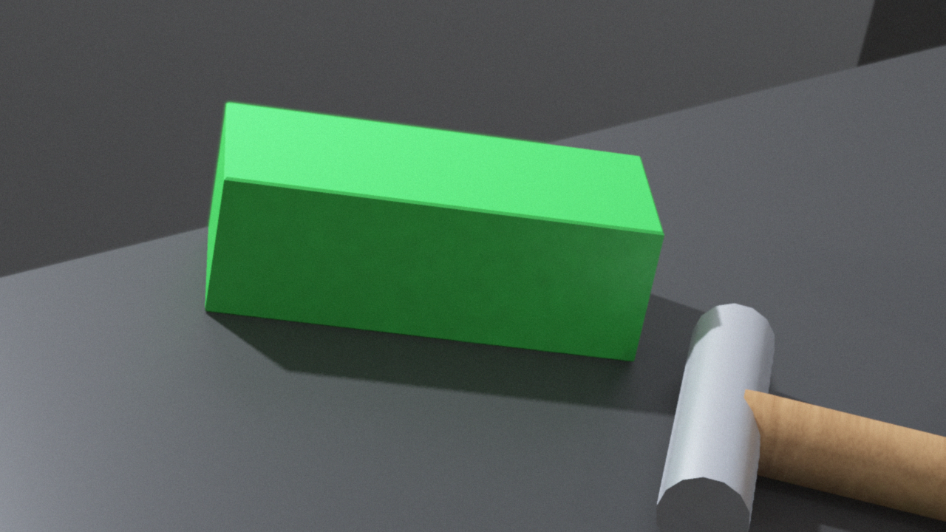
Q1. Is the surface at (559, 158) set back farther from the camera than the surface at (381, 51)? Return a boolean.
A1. false

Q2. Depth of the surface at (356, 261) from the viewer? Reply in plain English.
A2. In this image, the depth of the surface at (356, 261) is roughly 77.8 cm.

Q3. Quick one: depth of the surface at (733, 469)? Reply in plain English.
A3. In this image, the depth of the surface at (733, 469) is roughly 70.6 cm.

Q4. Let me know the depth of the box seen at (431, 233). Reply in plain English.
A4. The distance between the camera and the box seen at (431, 233) comes out to 77.5 cm.

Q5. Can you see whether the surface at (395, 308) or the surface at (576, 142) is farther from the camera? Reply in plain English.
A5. Of the surface at (395, 308) and the surface at (576, 142), the more distant from the viewpoint is the surface at (576, 142).

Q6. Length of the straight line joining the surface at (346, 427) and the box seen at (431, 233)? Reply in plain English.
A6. The distance separating the surface at (346, 427) and the box seen at (431, 233) is roughly 7.3 cm.

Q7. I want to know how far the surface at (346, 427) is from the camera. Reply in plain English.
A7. The estimated depth of the surface at (346, 427) from the camera is 73.7 cm.

